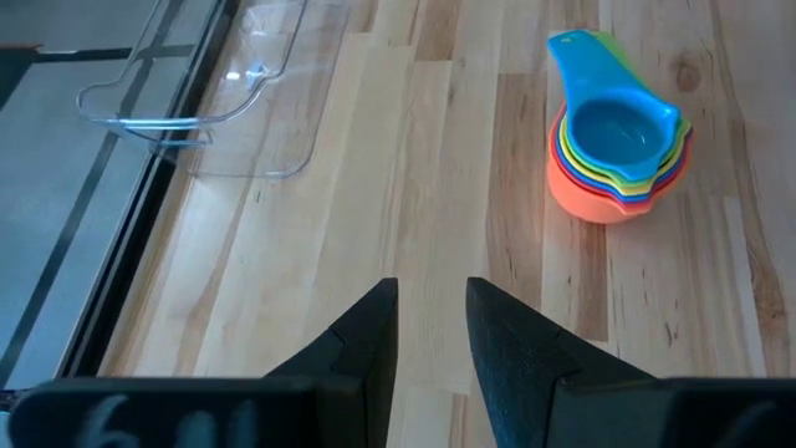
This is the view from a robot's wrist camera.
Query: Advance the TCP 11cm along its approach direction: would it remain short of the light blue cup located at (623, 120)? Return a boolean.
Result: True
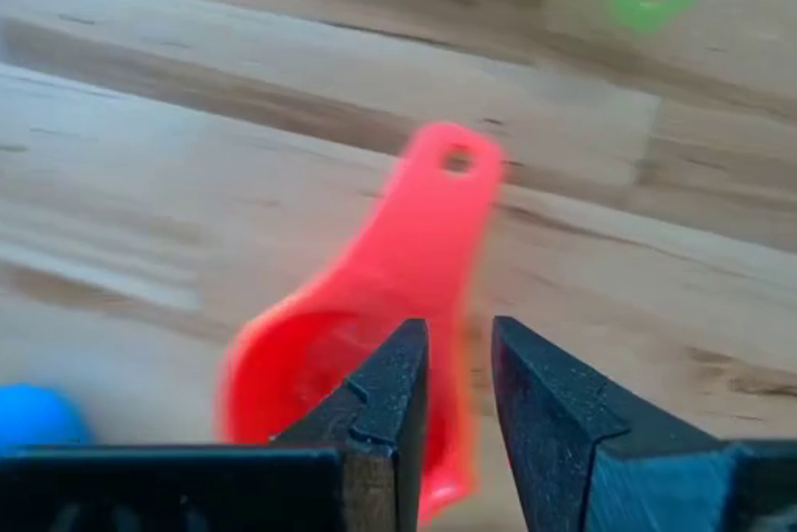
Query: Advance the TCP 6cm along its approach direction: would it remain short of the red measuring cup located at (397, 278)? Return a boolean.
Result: False
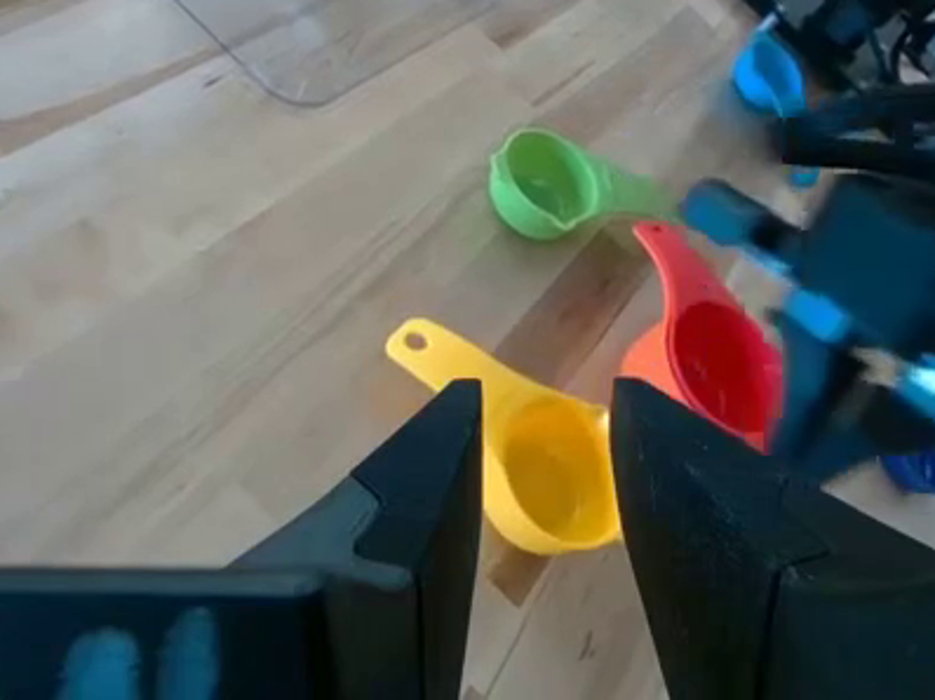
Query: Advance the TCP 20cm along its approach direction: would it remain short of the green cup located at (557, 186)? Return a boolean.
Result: True
